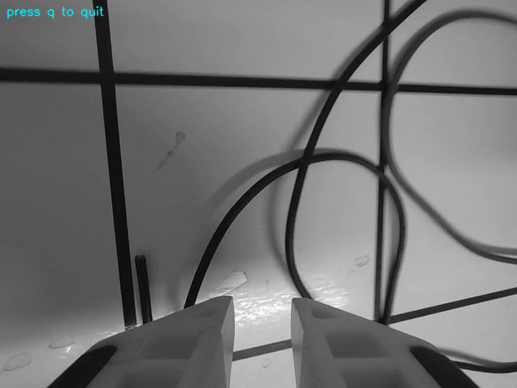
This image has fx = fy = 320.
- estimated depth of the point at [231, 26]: 10.4 cm
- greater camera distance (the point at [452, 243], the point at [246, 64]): The point at [452, 243]
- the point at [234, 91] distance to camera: 10.7 cm
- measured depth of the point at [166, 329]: 7.1 cm
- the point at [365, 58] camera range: 11.9 cm
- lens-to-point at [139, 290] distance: 10.6 cm
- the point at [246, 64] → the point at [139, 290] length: 8.4 cm
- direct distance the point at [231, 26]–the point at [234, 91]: 2.0 cm
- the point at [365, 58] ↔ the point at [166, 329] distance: 11.2 cm
